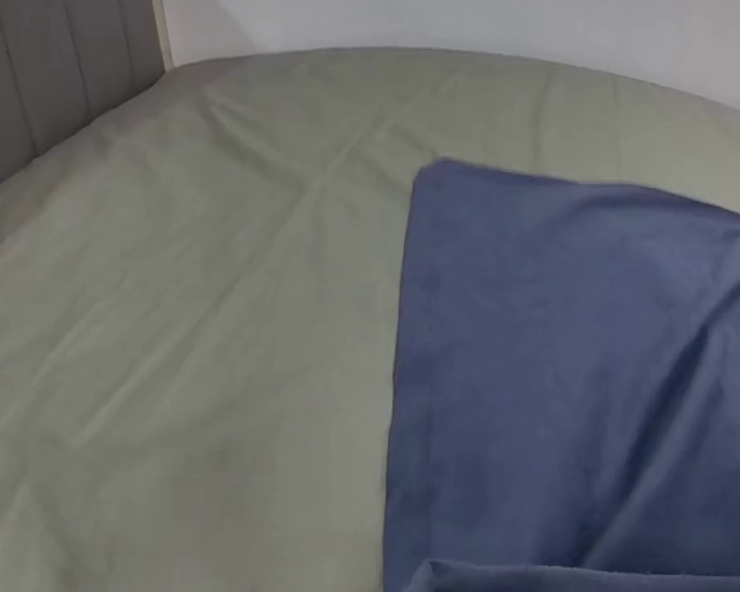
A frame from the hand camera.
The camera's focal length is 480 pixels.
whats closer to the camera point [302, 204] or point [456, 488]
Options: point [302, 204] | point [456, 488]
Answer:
point [456, 488]
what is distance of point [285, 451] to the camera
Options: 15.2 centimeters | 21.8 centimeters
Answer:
21.8 centimeters
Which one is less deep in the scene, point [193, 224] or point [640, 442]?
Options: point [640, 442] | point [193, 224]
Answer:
point [640, 442]
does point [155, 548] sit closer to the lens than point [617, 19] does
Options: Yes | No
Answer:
Yes
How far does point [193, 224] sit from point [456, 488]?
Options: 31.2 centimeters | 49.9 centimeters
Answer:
31.2 centimeters
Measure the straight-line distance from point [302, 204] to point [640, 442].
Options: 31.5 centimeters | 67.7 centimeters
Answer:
31.5 centimeters
